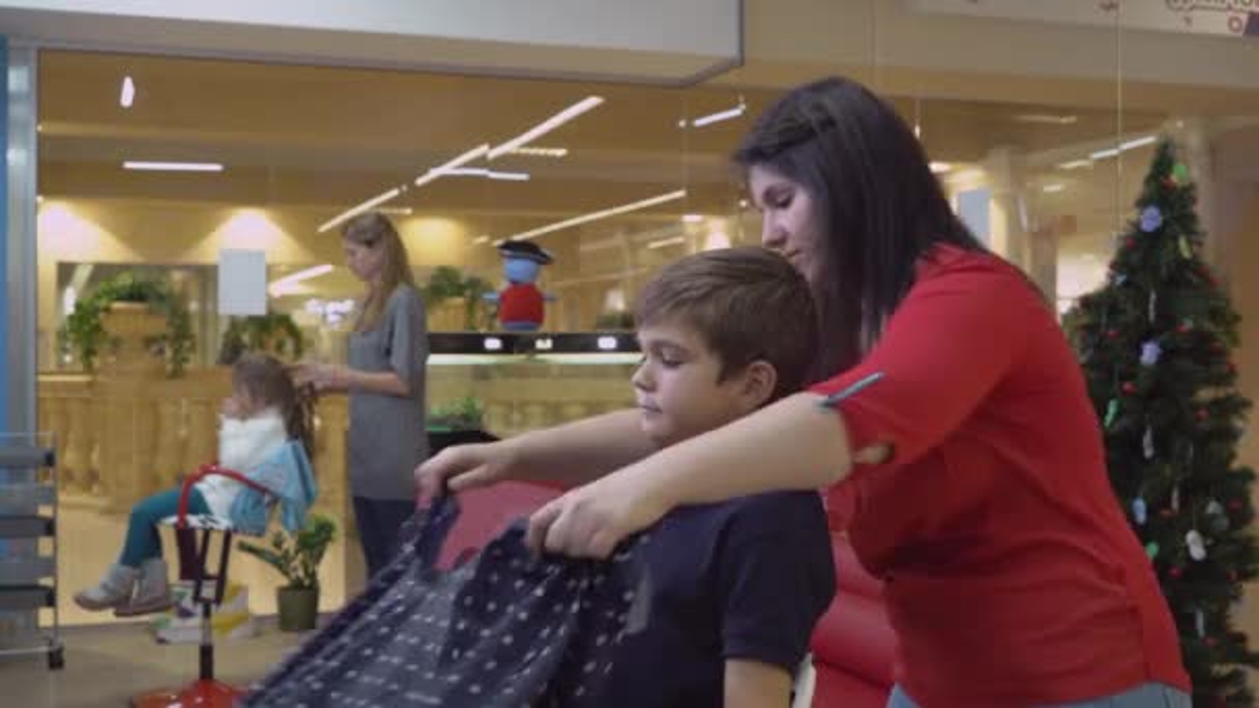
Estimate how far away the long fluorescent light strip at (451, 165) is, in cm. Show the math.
Edges: (412, 183), (489, 145)
Physical size ~ 42.4 cm
Size in pixels = sqrt((489 - 412)**2 + (183 - 145)**2) = 86 px
Focal length ~ 1560 px
Distance from the camera = focal length * physical size / size in pixels = 1560 * 42.4 / 86 = 769.1 cm
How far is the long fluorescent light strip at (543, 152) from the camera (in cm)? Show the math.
Edges: (512, 151), (568, 153)
Physical size ~ 27.8 cm
Size in pixels = sqrt((568 - 512)**2 + (153 - 151)**2) = 56 px
Distance from the camera = focal length * physical size / size in pixels = 1560 * 27.8 / 56 = 774.4 cm
